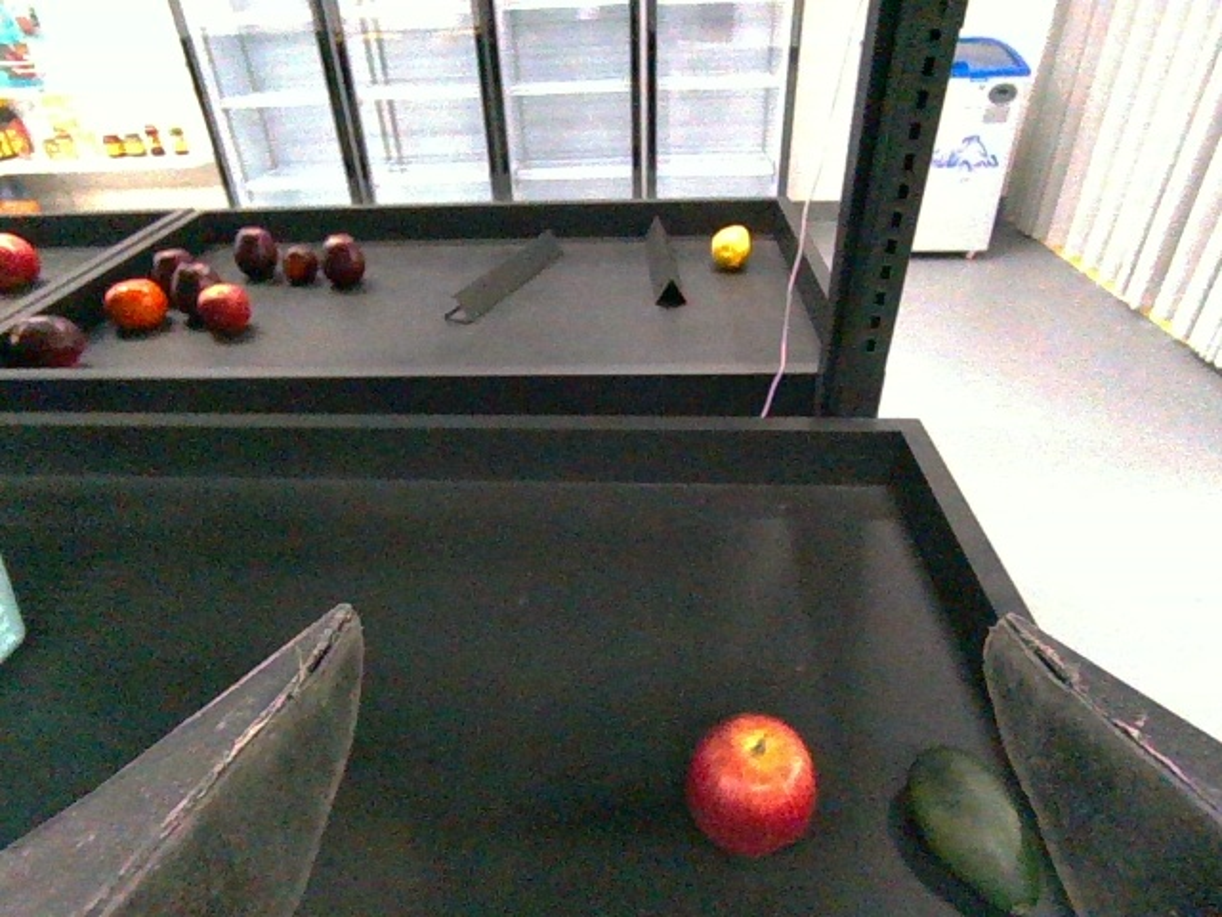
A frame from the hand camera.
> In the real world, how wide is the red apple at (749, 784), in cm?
Around 8 centimeters
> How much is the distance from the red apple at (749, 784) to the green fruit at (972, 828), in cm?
Around 13 centimeters
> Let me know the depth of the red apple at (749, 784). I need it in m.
Around 0.46 meters
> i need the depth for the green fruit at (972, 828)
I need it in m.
Around 0.45 meters
